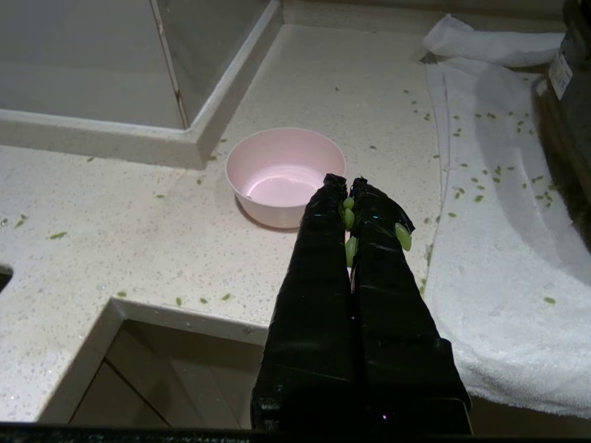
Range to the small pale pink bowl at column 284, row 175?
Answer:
45.2 centimetres
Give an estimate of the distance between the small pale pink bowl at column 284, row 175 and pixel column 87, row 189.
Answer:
21.6 centimetres
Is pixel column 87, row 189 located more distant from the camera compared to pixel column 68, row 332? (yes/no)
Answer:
yes
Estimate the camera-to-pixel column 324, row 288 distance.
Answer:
9.3 centimetres
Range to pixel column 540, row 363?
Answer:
30.2 centimetres
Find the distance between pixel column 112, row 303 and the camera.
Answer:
35.9 centimetres
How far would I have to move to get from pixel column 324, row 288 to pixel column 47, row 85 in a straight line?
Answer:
46.1 centimetres
